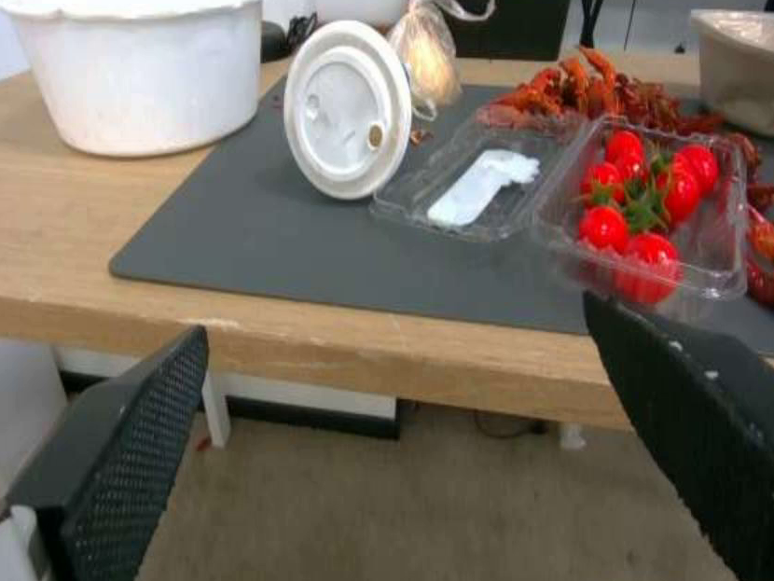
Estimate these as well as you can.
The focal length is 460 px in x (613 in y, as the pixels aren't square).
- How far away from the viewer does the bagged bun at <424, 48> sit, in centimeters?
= 47.8
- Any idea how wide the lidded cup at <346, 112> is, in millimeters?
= 89
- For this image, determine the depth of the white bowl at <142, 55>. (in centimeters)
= 34.7
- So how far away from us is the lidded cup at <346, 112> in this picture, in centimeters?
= 30.3
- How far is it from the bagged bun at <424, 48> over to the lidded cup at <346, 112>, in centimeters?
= 21.7
